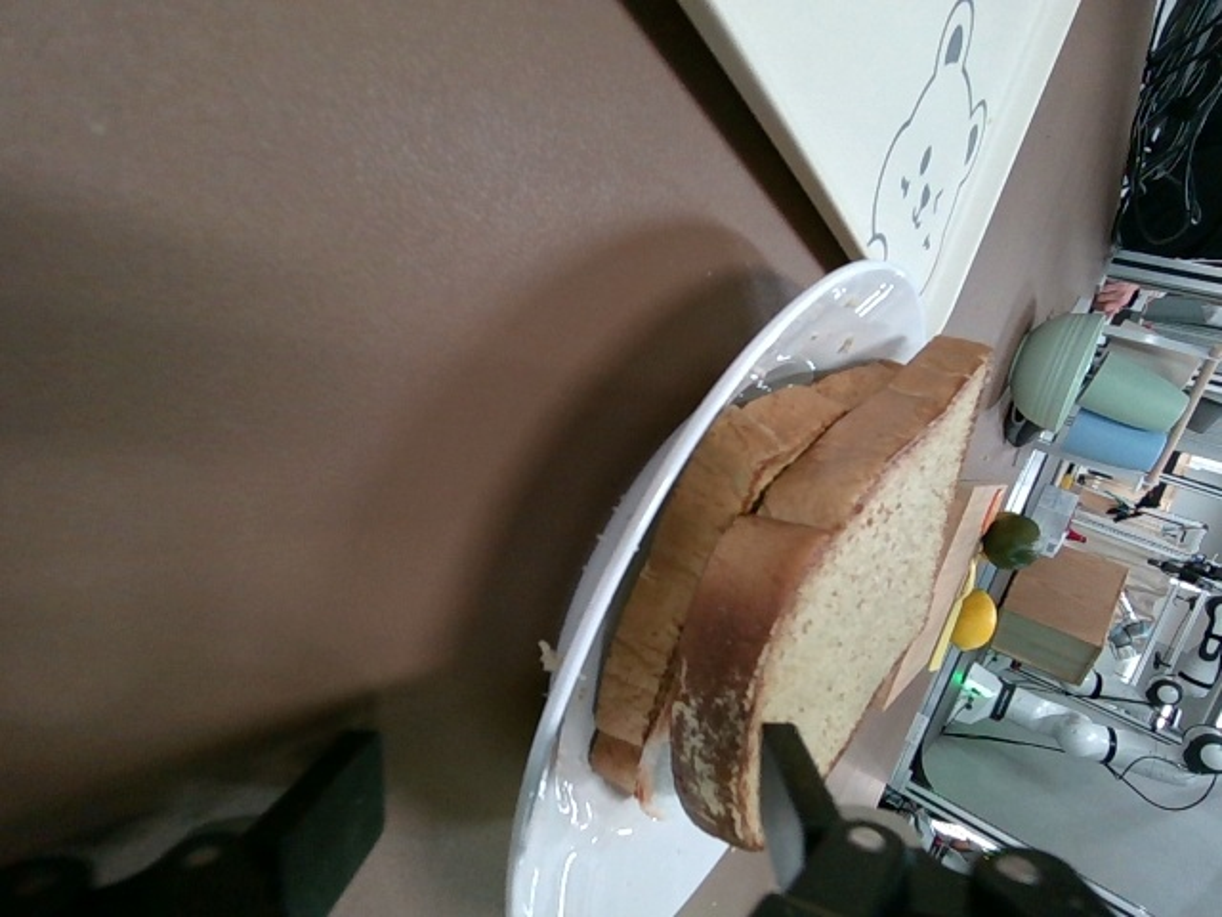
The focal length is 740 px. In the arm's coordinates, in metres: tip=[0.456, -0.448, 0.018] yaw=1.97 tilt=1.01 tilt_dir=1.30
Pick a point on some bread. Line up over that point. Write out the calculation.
Bread: at (816, 583)
Where the gripper would land: (501, 697)
Offset right in the image: about 0.046 m
Offset up in the image: about 0.033 m
Image right, in the arm's axes = (cos(yaw), sin(yaw)) = (cos(1.97), sin(1.97)) = (-0.389, 0.921)
Image up, in the arm's axes = (-sin(yaw), cos(yaw)) = (-0.921, -0.389)
Move = offset right * image right + offset up * image up = 0.046 * (-0.389, 0.921) + 0.033 * (-0.921, -0.389) = (-0.048, 0.030) m
Target = tip + move = (0.456, -0.448) + (-0.048, 0.030) = (0.408, -0.418) m
Length of the move = sqrt((-0.048)^2 + 0.030^2) = 0.057 m
Lined up to begin with (within 0.02 m)? 0.057 >= 0.02, so no
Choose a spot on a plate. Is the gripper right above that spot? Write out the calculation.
Plate: at (587, 854)
Where the gripper would land: (501, 697)
Offset right in the image: about 0.009 m
Offset up in the image: about -0.073 m
Image right, in the arm's axes = (cos(yaw), sin(yaw)) = (cos(1.97), sin(1.97)) = (-0.389, 0.921)
Image up, in the arm's axes = (-sin(yaw), cos(yaw)) = (-0.921, -0.389)
Move = offset right * image right + offset up * image up = 0.009 * (-0.389, 0.921) + (-0.073) * (-0.921, -0.389) = (0.064, 0.037) m
Target = tip + move = (0.456, -0.448) + (0.064, 0.037) = (0.520, -0.411) m
Length of the move = sqrt(0.064^2 + 0.037^2) = 0.074 m
Lined up (within 0.02 m)? 0.074 >= 0.02, so no
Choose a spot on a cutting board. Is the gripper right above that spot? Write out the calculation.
Cutting board: at (898, 104)
Where the gripper would land: (501, 697)
Offset right in the image: about 0.199 m
Offset up in the image: about 0.097 m
Image right, in the arm's axes = (cos(yaw), sin(yaw)) = (cos(1.97), sin(1.97)) = (-0.389, 0.921)
Image up, in the arm's axes = (-sin(yaw), cos(yaw)) = (-0.921, -0.389)
Move = offset right * image right + offset up * image up = 0.199 * (-0.389, 0.921) + 0.097 * (-0.921, -0.389) = (-0.167, 0.146) m
Target = tip + move = (0.456, -0.448) + (-0.167, 0.146) = (0.289, -0.302) m
Length of the move = sqrt((-0.167)^2 + 0.146^2) = 0.222 m
Lined up (within 0.02 m)? 0.222 >= 0.02, so no
